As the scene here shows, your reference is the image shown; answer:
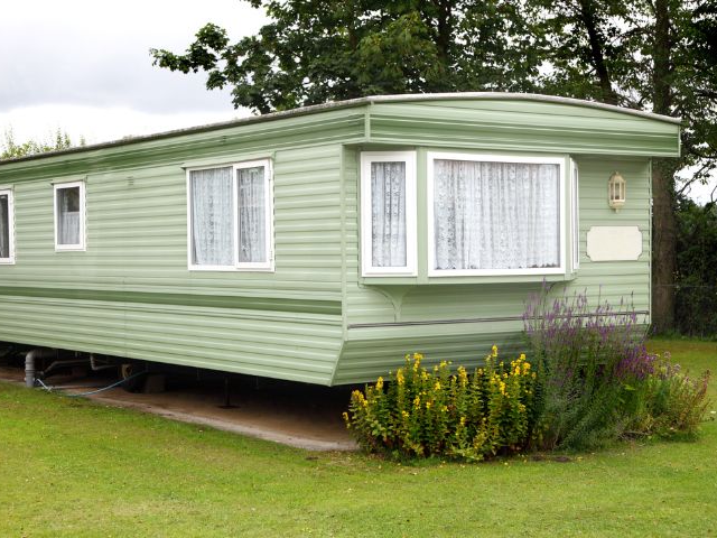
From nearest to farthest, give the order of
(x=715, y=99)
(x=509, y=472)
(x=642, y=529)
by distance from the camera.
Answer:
(x=642, y=529)
(x=509, y=472)
(x=715, y=99)

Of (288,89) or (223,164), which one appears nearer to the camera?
(223,164)

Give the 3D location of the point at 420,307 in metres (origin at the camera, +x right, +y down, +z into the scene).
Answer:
(0.55, 0.34, 9.95)

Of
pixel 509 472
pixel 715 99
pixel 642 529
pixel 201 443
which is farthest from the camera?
pixel 715 99

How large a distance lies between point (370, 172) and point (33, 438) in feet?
13.4

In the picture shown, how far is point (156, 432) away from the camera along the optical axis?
1104cm

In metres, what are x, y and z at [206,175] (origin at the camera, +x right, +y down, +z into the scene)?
(-1.53, -0.94, 11.43)

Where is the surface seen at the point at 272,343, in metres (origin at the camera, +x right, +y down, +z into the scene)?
(-0.79, 0.69, 10.49)

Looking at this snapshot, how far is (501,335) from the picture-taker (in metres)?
10.4

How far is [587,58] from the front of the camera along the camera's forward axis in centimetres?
2281

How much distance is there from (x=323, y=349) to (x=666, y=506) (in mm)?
3355

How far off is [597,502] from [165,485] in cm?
319

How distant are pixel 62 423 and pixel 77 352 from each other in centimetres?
315

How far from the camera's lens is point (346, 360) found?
970 centimetres

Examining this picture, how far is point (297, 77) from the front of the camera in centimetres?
2244

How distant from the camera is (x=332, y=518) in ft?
24.3

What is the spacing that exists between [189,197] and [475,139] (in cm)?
325

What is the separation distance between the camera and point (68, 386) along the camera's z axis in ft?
48.9

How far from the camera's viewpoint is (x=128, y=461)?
9522 mm

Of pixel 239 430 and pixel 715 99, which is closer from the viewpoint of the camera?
pixel 239 430

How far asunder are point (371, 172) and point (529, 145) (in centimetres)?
152

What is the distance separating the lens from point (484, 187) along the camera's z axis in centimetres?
1007

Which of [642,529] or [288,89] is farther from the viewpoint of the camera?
[288,89]
